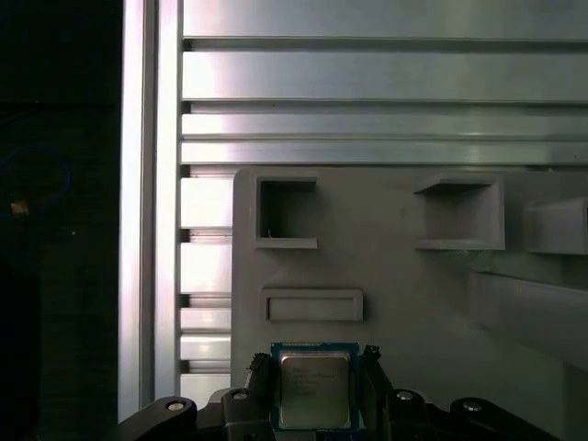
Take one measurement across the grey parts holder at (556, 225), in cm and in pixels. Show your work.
Actual span ≈ 2.8 cm
Endpoints: (556, 201), (556, 253)
Apparent span = 253 − 201 = 52 px
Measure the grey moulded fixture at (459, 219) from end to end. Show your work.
Actual span ≈ 3.9 cm
Endpoints: (459, 173), (459, 249)
Apparent span = 249 − 173 = 76 px
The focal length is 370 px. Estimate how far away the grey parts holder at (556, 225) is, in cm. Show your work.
Depth = focal length × actual span / apparent span = 370 × 2.8 / 52 = 19.9 cm
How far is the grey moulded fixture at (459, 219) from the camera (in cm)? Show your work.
Depth = focal length × actual span / apparent span = 370 × 3.9 / 76 = 19.0 cm
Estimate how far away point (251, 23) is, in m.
0.229
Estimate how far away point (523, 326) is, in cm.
17.0
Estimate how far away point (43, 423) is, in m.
1.053
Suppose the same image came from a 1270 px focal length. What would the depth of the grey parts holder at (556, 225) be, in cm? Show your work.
Depth = focal length × actual span / apparent span = 1270 × 2.8 / 52 = 68.4 cm
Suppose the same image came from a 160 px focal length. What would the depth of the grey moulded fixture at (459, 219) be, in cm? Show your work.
Depth = focal length × actual span / apparent span = 160 × 3.9 / 76 = 8.2 cm
